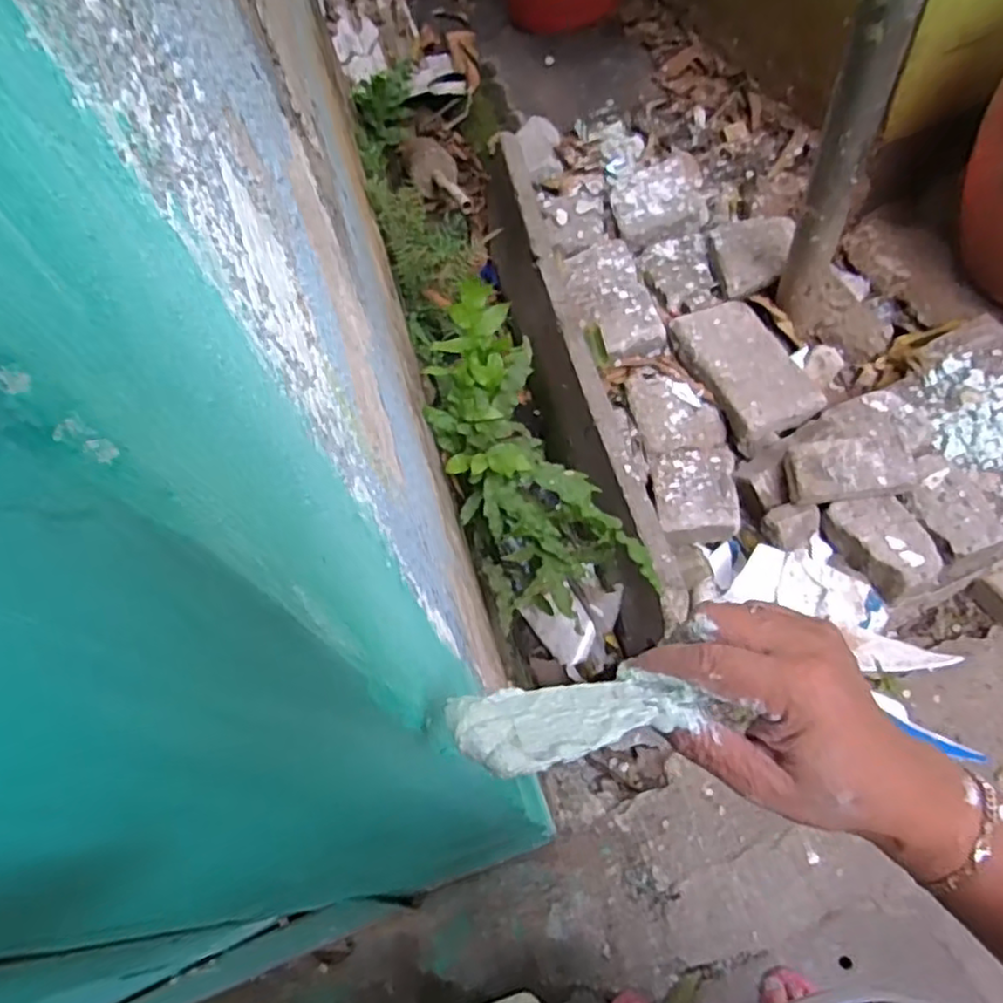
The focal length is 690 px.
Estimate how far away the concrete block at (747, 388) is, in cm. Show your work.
Edges: (705, 308), (788, 431)
Real size ≈ 32.0 cm
Size in pixels = √((788 - 705)² + (431 - 308)²) = 148 px
Depth = focal length × real size / size in pixels = 690 × 32.0 / 148 = 149.2 cm
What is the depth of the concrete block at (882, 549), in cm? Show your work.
Edges: (842, 500), (926, 590)
Real size ≈ 22.6 cm
Size in pixels = √((926 - 842)² + (590 - 500)²) = 123 px
Depth = focal length × real size / size in pixels = 690 × 22.6 / 123 = 126.8 cm
